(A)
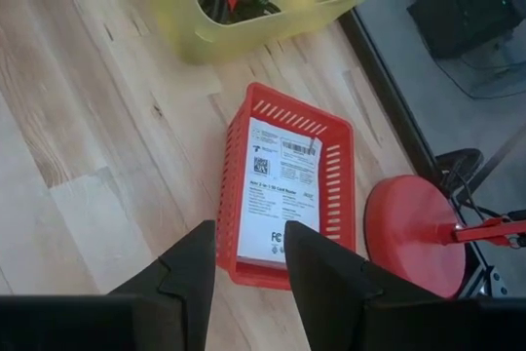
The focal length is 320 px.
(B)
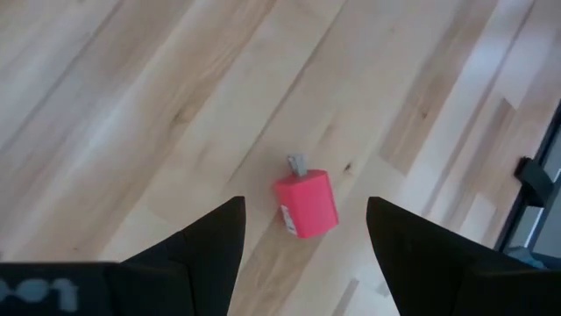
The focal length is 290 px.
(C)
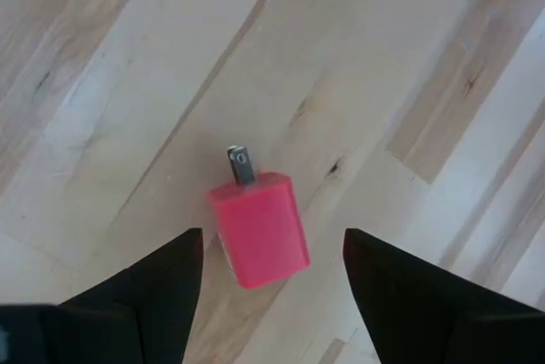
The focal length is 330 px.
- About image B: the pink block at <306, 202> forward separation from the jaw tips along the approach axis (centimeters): 7.2
